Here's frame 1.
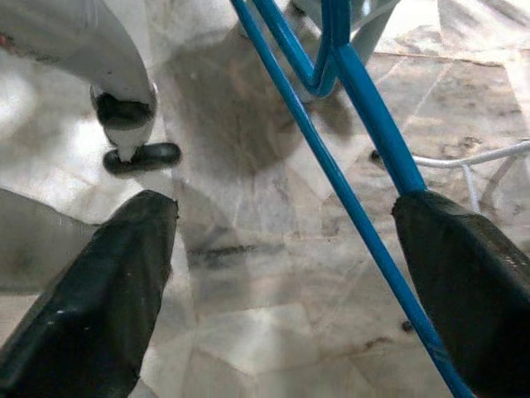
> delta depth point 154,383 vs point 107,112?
Roughly 27.8cm
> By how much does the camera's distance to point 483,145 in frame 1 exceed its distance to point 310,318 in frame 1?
Roughly 22.6cm
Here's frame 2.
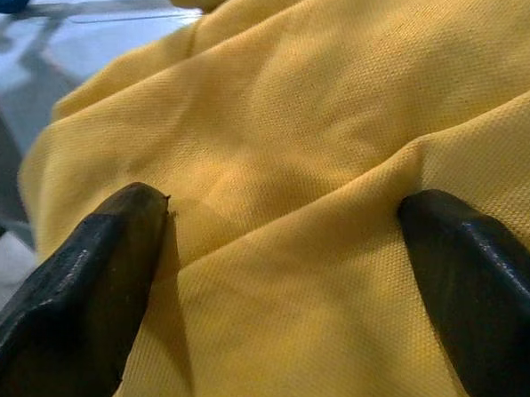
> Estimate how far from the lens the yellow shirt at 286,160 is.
Roughly 9.9cm
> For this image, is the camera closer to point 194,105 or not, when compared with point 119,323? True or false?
False
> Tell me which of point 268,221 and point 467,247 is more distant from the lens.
Point 268,221
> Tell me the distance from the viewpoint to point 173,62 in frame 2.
Roughly 12.2cm
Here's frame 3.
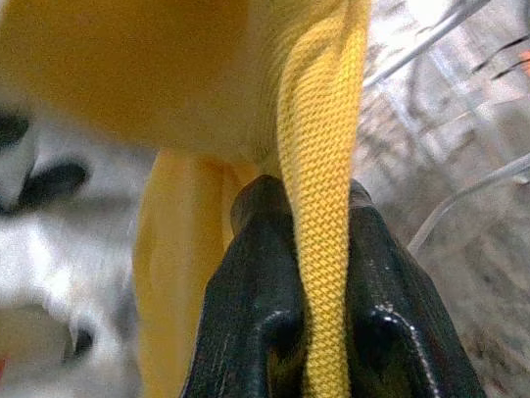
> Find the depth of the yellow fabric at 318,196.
Roughly 6.1cm
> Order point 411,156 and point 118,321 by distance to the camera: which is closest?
Point 118,321
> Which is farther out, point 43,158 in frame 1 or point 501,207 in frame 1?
Point 501,207 in frame 1
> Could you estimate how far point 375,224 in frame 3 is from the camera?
Roughly 6.6cm
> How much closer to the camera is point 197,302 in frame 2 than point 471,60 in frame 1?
104.2cm
